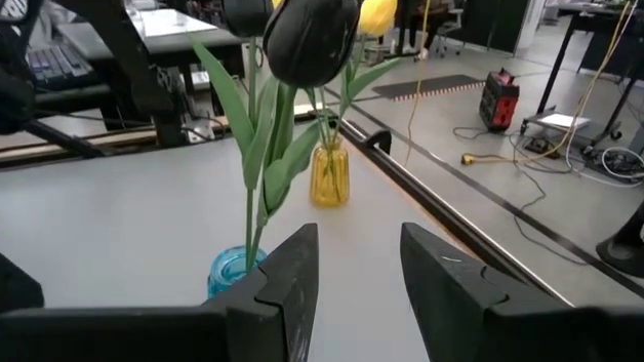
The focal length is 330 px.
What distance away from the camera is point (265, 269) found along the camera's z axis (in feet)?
0.238

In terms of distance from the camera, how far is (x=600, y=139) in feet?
9.501

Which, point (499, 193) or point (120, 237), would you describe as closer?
point (120, 237)

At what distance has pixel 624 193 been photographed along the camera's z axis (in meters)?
2.360

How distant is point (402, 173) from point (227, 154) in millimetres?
358

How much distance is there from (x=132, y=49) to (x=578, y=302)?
1.967 meters

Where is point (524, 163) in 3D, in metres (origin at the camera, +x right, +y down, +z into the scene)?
(1.691, -0.145, 2.739)

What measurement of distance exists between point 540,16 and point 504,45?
26.07 inches

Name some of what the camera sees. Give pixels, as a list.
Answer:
- blue vase (234,272)

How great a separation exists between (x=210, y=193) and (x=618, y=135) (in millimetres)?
3808

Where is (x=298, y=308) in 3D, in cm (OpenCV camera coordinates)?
(-0.5, 2.7, 7.1)

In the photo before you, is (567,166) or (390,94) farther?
(390,94)

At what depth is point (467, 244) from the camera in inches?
18.83

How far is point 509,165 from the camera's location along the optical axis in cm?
271.8

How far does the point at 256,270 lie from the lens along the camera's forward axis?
7.3 cm

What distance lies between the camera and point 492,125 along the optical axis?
3.323m

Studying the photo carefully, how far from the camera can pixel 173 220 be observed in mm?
517

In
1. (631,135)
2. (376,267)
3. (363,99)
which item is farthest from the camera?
(363,99)
